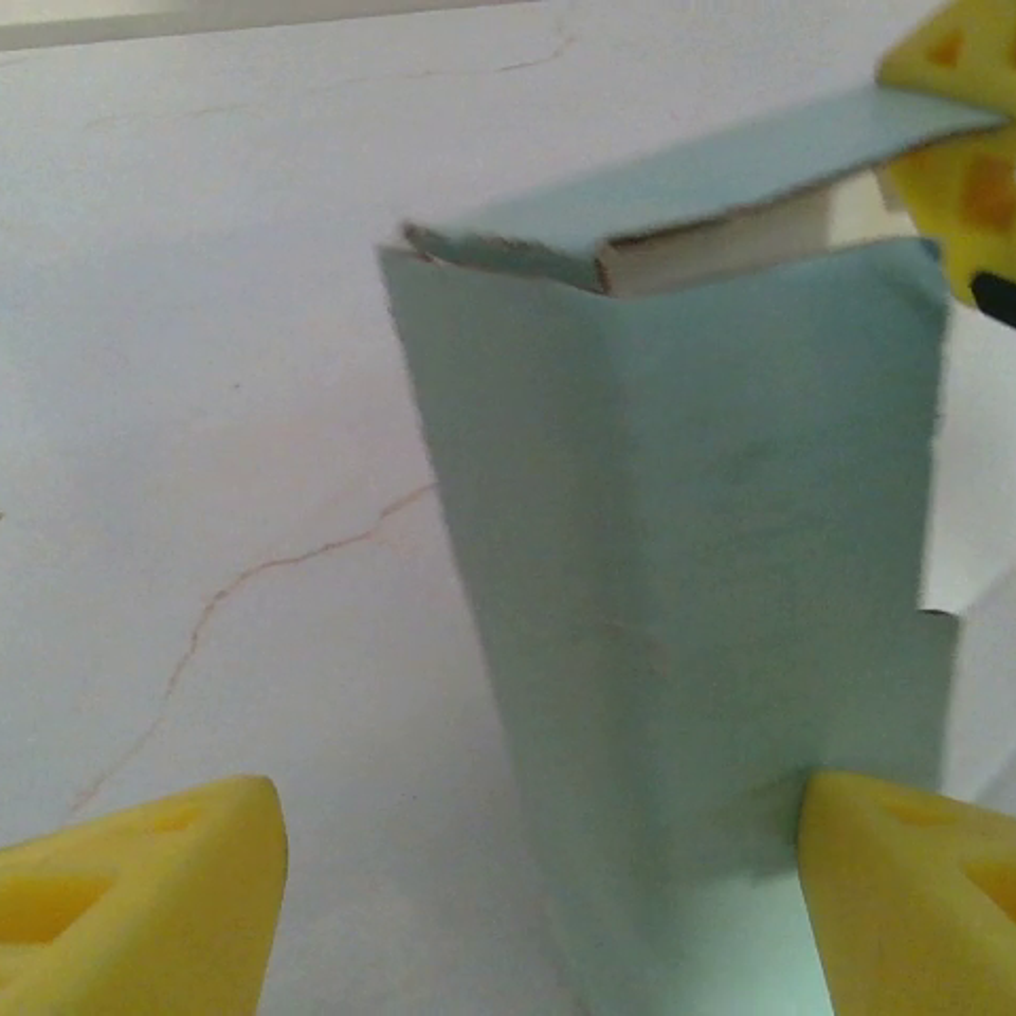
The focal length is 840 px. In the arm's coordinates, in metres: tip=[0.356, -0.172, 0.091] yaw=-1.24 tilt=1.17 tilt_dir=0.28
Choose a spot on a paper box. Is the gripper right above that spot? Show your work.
Paper box: at (697, 595)
Where the gripper would land: (490, 973)
Error right in the image ≈ 0.011 m
Error up in the image ≈ 0.011 m
Image right, in the arm's axes = (cos(yaw), sin(yaw)) = (cos(-1.24), sin(-1.24)) = (0.325, -0.946)
Image up, in the arm's axes = (-sin(yaw), cos(yaw)) = (0.946, 0.325)
Move = error right × image right + error up × image up = 0.011 × (0.325, -0.946) + 0.011 × (0.946, 0.325) = (0.014, -0.007) m
Target = tip + move = (0.356, -0.172) + (0.014, -0.007) = (0.370, -0.179) m
Length of the move = √(0.014² + (-0.007)²) = 0.016 m
Lined up (within 0.02 m)? 0.016 < 0.02, so yes
